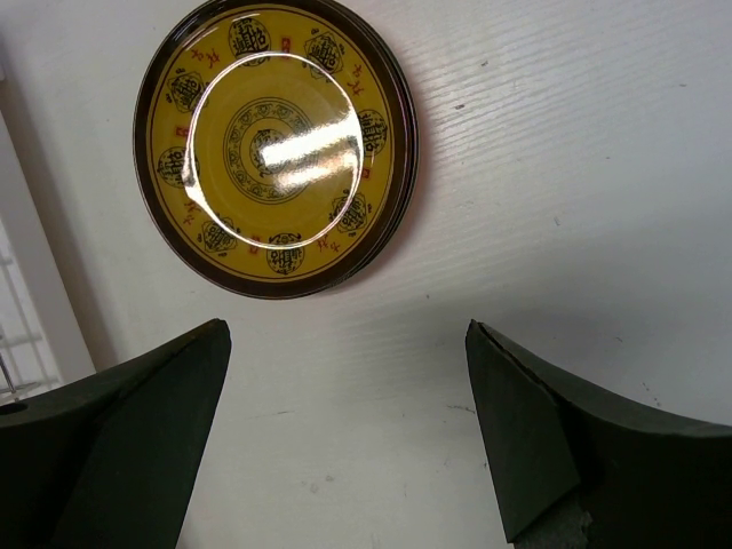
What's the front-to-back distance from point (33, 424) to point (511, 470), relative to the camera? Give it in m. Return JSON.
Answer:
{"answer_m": 0.043}
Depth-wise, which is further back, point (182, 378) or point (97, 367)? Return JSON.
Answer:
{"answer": "point (97, 367)"}
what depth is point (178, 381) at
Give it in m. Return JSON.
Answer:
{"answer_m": 0.109}
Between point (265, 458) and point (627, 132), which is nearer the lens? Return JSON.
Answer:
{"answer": "point (627, 132)"}
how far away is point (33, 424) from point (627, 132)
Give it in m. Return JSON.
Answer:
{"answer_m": 0.235}
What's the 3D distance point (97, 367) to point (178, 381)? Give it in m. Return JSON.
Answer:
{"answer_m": 0.271}
